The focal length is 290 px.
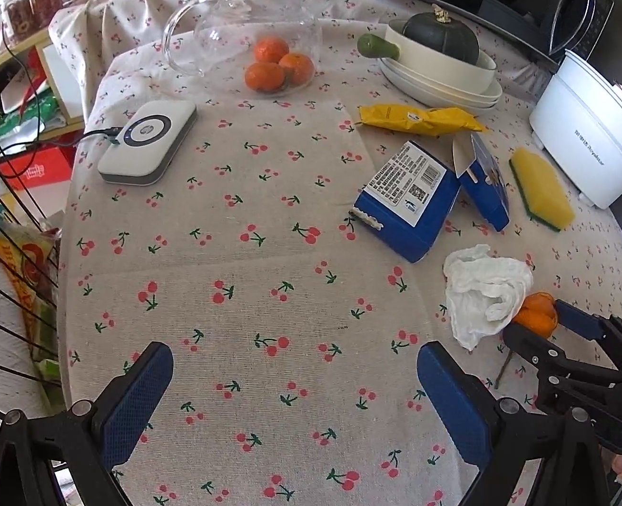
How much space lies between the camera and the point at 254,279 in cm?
16.9

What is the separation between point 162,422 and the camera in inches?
4.72

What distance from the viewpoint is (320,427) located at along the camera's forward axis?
13.4 centimetres

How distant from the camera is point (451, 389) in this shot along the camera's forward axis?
0.077m

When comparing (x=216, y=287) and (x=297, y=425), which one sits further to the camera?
(x=216, y=287)

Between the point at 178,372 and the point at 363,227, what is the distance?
14.9cm

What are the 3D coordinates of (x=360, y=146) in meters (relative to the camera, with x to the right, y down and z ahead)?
(0.044, -0.093, 0.241)

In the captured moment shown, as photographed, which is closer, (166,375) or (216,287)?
(166,375)

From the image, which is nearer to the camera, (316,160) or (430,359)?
(430,359)

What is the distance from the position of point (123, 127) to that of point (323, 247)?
20.3 cm

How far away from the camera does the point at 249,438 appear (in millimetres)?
126

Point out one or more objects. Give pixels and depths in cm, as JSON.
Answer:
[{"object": "tissue", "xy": [484, 294], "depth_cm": 16.9}]

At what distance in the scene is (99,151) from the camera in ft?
0.651

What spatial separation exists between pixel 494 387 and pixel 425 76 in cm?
30.9

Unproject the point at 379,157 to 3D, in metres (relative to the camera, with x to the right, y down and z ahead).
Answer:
(0.059, -0.082, 0.239)

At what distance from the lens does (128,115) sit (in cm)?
21.6

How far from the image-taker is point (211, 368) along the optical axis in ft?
0.459

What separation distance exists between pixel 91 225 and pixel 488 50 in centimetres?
60.6
